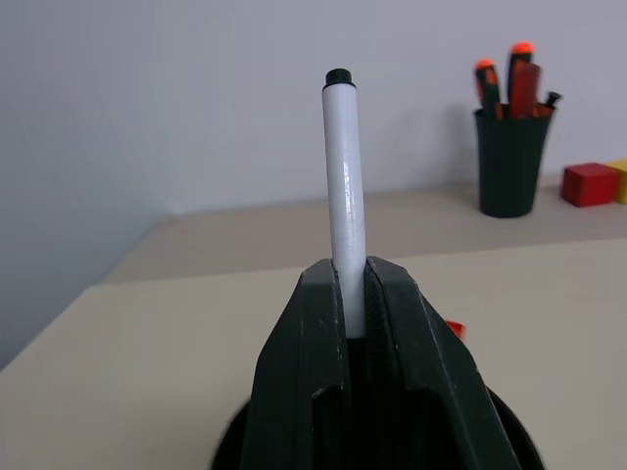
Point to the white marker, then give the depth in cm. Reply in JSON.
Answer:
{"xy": [345, 205], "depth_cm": 9.5}

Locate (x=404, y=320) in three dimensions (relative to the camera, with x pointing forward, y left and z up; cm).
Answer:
(6.7, -1.6, -1.5)

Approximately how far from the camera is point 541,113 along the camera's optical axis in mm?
428

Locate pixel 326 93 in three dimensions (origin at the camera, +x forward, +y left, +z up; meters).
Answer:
(0.099, -0.003, 0.037)

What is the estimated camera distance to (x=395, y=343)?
0.063 m

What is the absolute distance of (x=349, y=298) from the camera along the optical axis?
3.46 inches

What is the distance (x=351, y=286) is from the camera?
0.291 feet

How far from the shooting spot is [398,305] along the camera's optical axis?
70 mm

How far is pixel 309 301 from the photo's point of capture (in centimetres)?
7.2

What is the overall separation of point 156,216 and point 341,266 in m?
0.619

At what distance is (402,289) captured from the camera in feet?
0.246

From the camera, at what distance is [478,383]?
0.197ft
